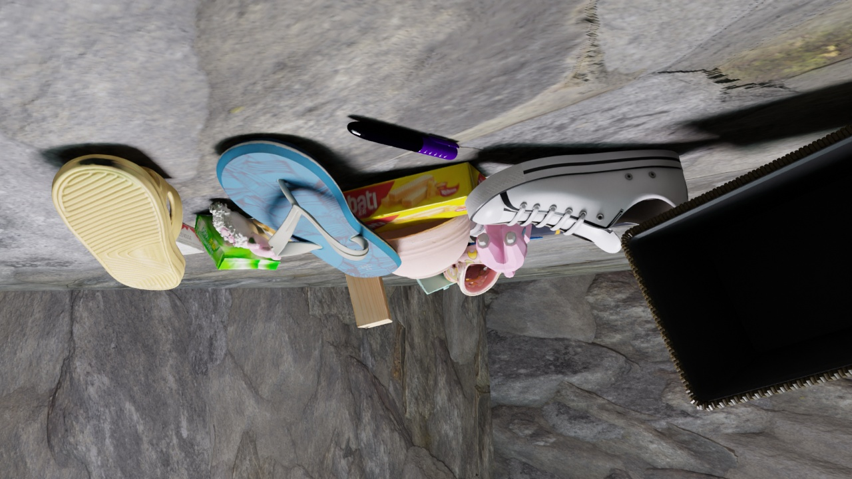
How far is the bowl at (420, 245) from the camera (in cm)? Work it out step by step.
Edges: (387, 242), (470, 221)
Physical span across the view ≈ 11.5 cm
Span in the image = sqrt((470 - 387)^2 + (242 - 221)^2) = 86 px
Focal length ≈ 610 px
Distance from the camera = focal length * physical span / span in the image = 610 * 11.5 / 86 = 81.6 cm
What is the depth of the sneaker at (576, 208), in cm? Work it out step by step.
Edges: (467, 213), (687, 196)
Physical span across the view ≈ 23.5 cm
Span in the image = sqrt((687 - 467)^2 + (213 - 196)^2) = 221 px
Distance from the camera = focal length * physical span / span in the image = 610 * 23.5 / 221 = 64.9 cm
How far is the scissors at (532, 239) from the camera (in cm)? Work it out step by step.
Edges: (469, 241), (544, 236)
Physical span across the view ≈ 12.9 cm
Span in the image = sqrt((544 - 469)^2 + (241 - 236)^2) = 75 px
Distance from the camera = focal length * physical span / span in the image = 610 * 12.9 / 75 = 104.9 cm
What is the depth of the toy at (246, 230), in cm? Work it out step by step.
Edges: (209, 209), (281, 258)
Physical span across the view ≈ 11.8 cm
Span in the image = sqrt((281 - 209)^2 + (258 - 209)^2) = 87 px
Distance from the camera = focal length * physical span / span in the image = 610 * 11.8 / 87 = 82.7 cm
